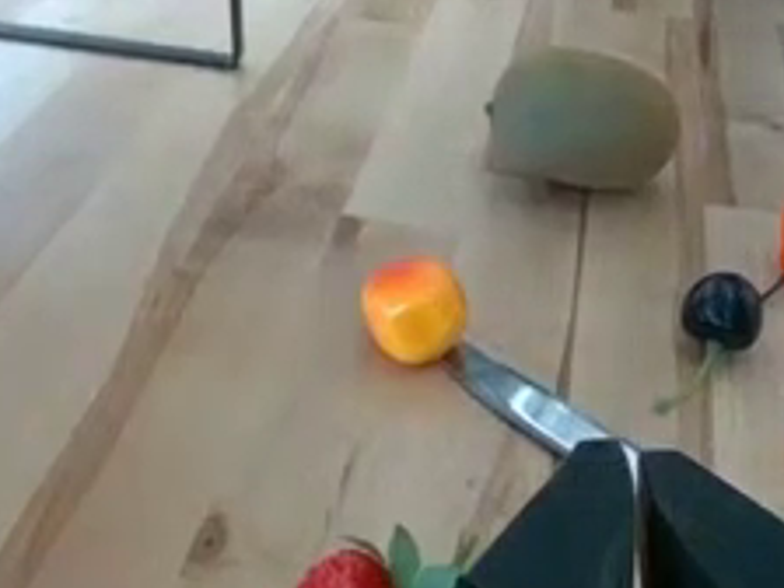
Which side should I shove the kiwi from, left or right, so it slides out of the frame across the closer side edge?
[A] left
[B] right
A
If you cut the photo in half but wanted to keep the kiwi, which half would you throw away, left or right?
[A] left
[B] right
A
